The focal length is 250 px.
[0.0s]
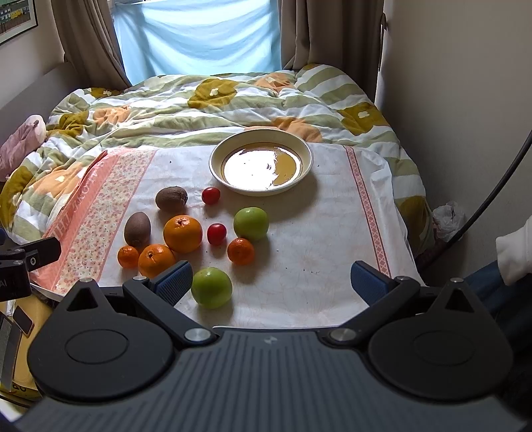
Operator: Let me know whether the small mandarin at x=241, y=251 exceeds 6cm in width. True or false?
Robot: False
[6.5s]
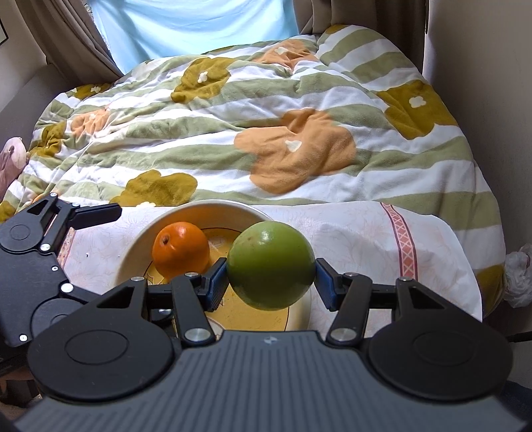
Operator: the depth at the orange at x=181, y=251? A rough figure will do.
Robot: 21cm
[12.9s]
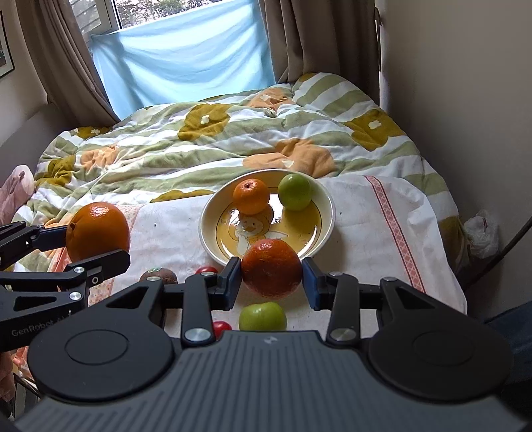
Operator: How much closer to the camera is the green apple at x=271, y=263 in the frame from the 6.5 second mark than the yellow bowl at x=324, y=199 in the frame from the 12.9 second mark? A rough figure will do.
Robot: 25cm
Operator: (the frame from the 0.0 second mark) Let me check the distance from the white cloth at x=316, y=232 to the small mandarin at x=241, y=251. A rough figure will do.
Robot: 13cm
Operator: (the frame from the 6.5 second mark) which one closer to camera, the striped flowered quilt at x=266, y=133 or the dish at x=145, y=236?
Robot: The dish
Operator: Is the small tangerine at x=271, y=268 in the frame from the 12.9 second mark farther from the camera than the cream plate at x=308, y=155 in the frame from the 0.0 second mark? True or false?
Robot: False
